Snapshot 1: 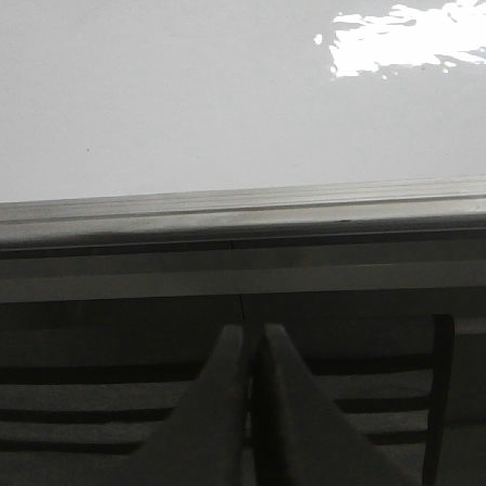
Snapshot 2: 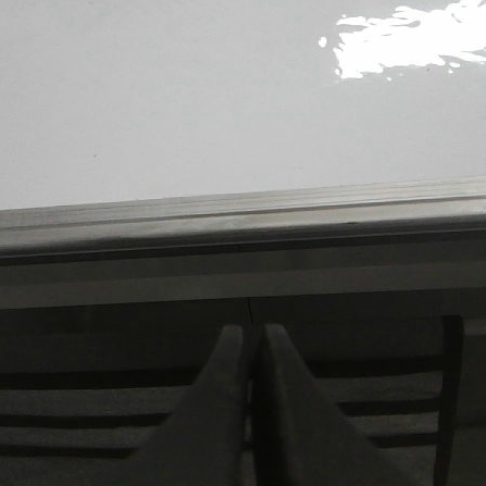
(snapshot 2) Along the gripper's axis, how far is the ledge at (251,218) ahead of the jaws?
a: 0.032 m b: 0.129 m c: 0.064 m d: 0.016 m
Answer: b
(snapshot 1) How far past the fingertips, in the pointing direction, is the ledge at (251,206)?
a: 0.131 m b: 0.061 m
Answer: a
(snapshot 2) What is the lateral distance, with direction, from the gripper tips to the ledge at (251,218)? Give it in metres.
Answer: 0.002 m right.
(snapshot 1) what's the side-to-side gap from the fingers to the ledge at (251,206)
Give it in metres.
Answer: 0.002 m right.
